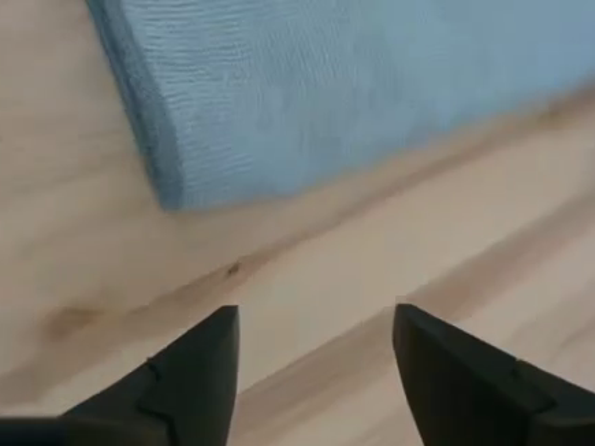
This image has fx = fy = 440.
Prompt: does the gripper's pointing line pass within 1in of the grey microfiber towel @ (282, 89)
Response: No.

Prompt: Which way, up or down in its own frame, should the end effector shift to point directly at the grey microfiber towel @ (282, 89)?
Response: Up.

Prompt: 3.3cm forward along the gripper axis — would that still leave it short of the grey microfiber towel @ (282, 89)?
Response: Yes.

